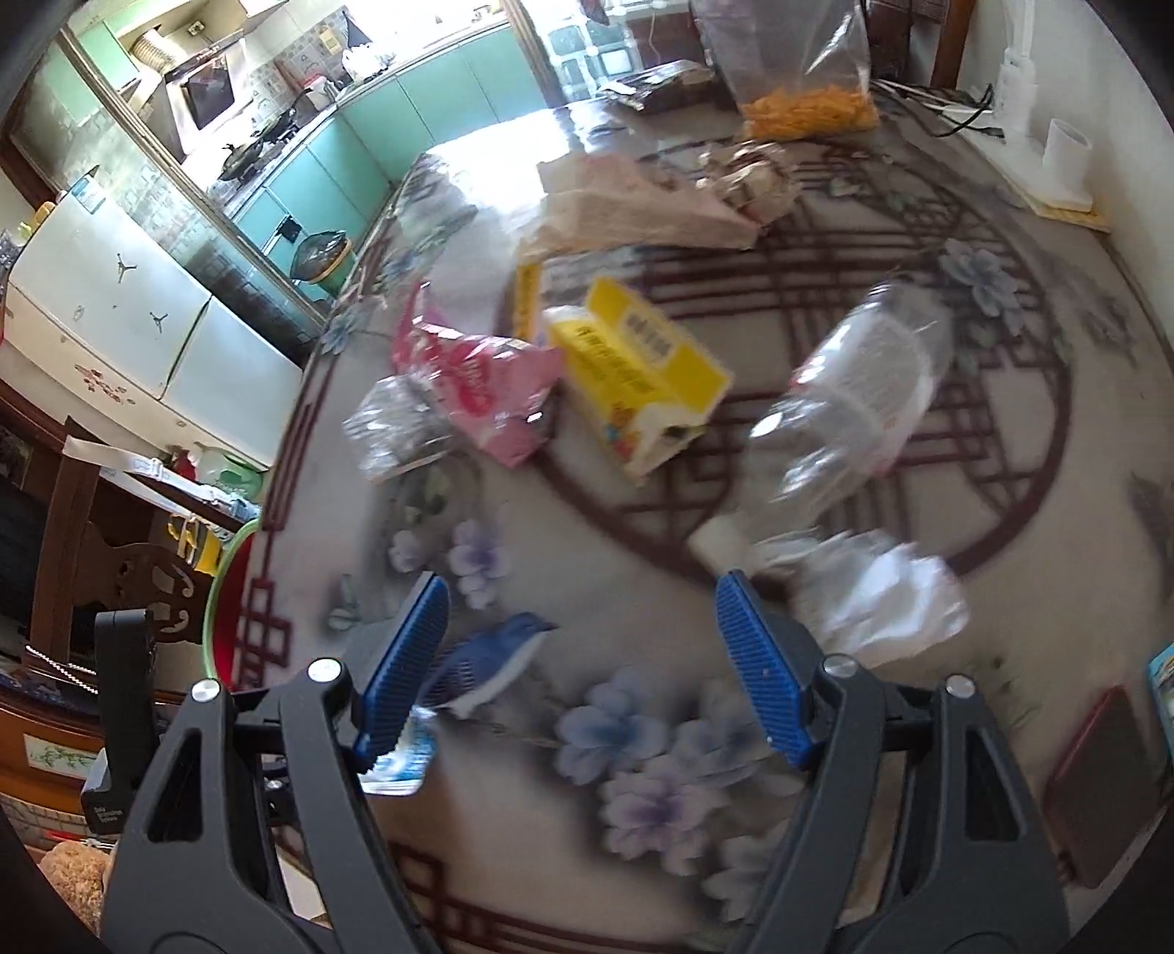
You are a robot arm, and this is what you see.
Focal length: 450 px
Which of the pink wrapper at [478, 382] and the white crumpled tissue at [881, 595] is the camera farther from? pink wrapper
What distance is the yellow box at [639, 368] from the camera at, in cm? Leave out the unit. 23.2
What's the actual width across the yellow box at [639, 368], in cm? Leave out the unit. 6.6
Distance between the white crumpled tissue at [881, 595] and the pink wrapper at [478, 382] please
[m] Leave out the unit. 0.238
